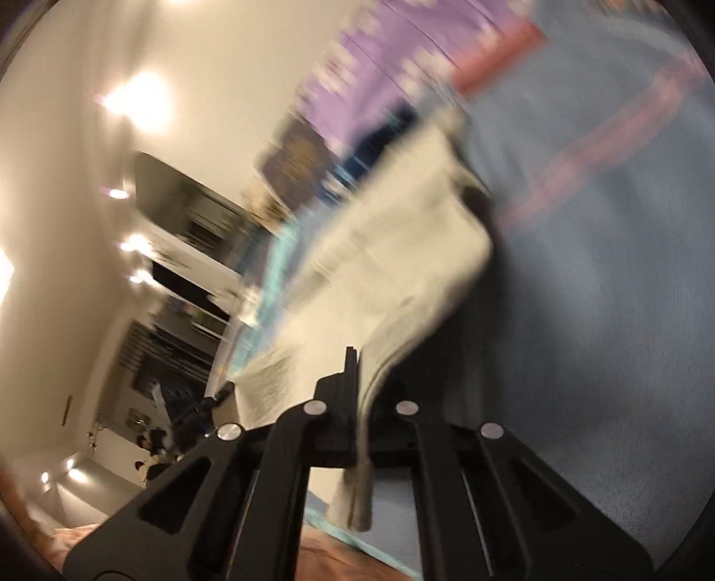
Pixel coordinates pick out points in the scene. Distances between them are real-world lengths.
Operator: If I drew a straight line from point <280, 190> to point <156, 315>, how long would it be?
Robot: around 406.5 cm
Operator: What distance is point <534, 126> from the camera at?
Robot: around 19.9 cm
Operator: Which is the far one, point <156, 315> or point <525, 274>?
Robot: point <156, 315>
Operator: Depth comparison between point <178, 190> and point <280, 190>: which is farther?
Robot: point <178, 190>
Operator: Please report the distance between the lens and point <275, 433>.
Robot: around 6.9 cm
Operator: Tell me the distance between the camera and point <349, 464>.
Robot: around 7.0 cm
